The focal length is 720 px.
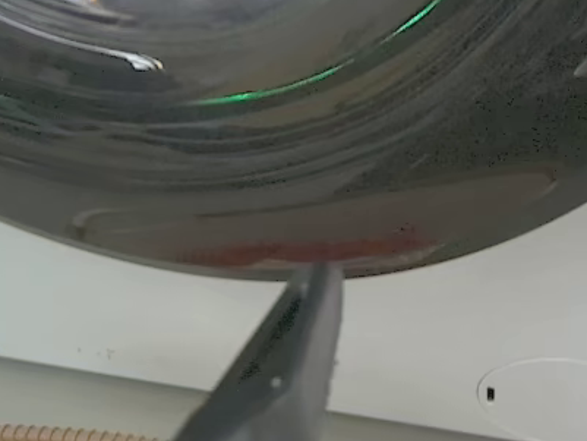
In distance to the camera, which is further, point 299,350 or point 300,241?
point 300,241

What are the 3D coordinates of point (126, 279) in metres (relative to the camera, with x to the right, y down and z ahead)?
(-0.098, 0.036, 0.473)

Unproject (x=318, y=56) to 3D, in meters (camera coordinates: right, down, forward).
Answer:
(0.010, -0.063, 0.283)

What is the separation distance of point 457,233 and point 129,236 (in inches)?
6.39

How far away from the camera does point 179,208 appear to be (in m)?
0.343

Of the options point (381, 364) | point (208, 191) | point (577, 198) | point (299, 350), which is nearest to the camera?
point (299, 350)

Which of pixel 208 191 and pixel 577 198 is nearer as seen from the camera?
pixel 577 198

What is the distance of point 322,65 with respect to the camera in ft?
0.926

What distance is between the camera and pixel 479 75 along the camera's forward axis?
0.791 ft

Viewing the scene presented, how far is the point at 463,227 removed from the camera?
0.909ft

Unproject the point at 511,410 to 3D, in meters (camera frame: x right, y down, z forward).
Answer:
(0.137, 0.122, 0.443)

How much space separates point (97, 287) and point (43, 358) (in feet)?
0.466

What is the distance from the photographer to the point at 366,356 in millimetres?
451

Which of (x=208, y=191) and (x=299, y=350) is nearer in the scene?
(x=299, y=350)

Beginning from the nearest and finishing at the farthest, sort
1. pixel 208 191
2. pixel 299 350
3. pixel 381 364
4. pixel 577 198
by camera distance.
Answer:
1. pixel 299 350
2. pixel 577 198
3. pixel 208 191
4. pixel 381 364

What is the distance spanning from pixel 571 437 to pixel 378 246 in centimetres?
24.0

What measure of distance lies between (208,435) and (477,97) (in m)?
0.184

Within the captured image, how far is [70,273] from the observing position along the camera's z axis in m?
0.489

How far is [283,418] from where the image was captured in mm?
94

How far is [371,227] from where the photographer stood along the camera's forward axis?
30.2 centimetres

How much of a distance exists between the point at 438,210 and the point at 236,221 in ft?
0.317

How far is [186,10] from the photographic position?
0.314 meters
